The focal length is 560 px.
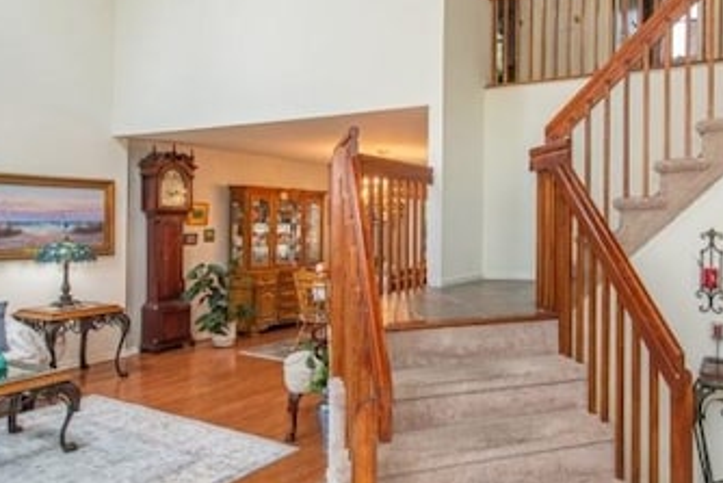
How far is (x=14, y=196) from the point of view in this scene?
20.7 ft

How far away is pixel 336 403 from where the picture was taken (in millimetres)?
2801

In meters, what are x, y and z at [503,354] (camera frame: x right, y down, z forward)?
(0.76, 0.59, 2.86)

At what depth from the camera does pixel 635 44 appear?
2.96 metres

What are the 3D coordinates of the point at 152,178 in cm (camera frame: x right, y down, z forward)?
(-227, -74, 712)

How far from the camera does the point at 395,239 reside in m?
3.68

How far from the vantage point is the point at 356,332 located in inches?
85.3

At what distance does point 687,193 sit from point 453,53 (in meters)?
2.16

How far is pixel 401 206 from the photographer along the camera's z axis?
3.73 m

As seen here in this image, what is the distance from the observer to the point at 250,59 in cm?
540

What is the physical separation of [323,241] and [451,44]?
5184mm

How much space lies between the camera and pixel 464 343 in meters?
2.85

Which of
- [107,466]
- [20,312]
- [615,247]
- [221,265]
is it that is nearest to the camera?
[615,247]

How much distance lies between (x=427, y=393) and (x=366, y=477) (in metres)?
0.79

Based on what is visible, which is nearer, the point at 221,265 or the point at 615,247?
the point at 615,247

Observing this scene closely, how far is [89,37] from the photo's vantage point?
21.7 ft

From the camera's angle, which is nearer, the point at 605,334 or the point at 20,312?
the point at 605,334

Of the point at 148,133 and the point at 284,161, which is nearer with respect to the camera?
the point at 148,133

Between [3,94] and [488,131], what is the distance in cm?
467

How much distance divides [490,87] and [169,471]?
3.61 m

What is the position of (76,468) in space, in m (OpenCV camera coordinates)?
(-1.68, 1.40, 4.04)

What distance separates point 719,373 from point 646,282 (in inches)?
25.2

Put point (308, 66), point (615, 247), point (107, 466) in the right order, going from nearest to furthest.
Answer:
point (615, 247) < point (107, 466) < point (308, 66)
